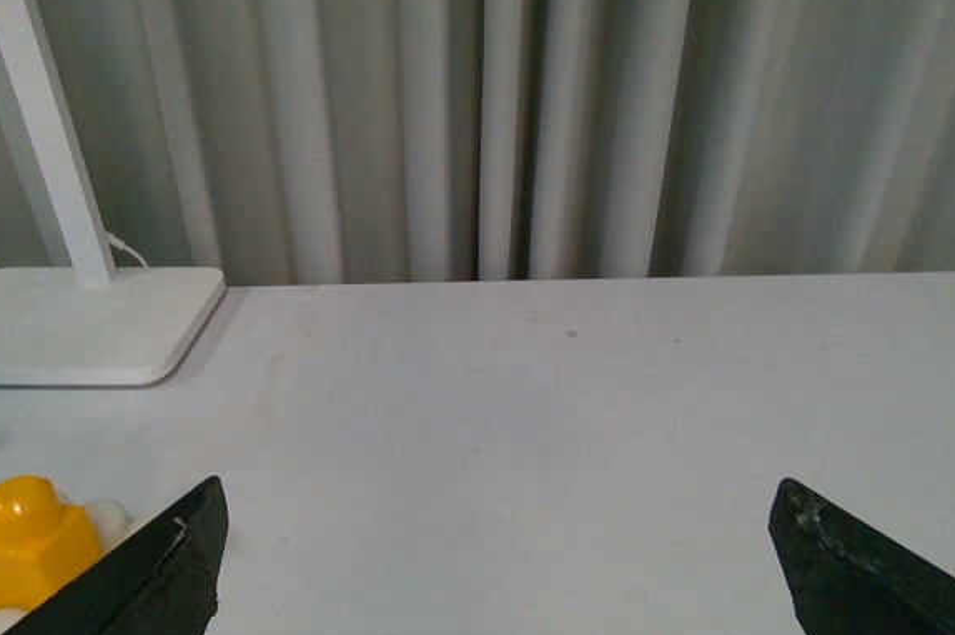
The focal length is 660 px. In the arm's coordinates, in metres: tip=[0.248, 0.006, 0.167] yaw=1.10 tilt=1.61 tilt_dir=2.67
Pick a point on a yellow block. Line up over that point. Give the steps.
Yellow block: pixel (0, 546)
Going straight down, the gripper lands: below the picture
Error right in the picture: about -0.172 m
Error up in the picture: about 0.102 m
Picture right, in the arm's axes = (cos(yaw), sin(yaw)) = (cos(1.10), sin(1.10)) = (0.454, 0.891)
Picture up, in the arm's axes = (-sin(yaw), cos(yaw)) = (-0.891, 0.454)
Move = error right * picture right + error up * picture up = -0.172 * (0.454, 0.891) + 0.102 * (-0.891, 0.454) = (-0.169, -0.107) m
Target = tip + move = (0.248, 0.006) + (-0.169, -0.107) = (0.079, -0.101) m
Length of the move = sqrt((-0.169)^2 + (-0.107)^2) = 0.200 m
Lined up to begin with (within 0.02 m)? 0.200 >= 0.02, so no
